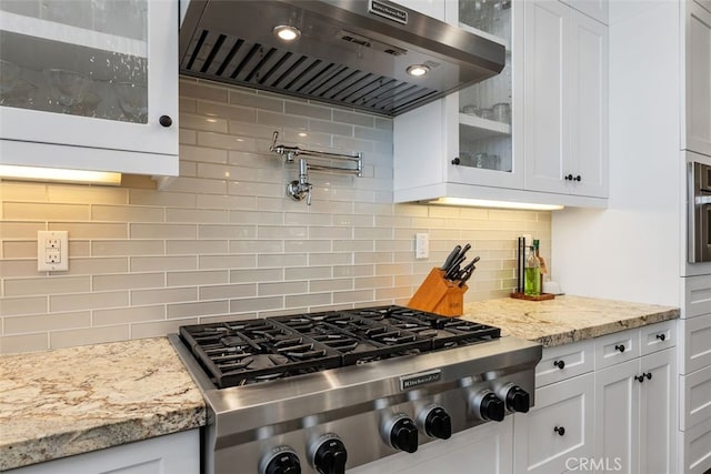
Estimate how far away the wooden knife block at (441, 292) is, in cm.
165.5
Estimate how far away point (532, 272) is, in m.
2.166
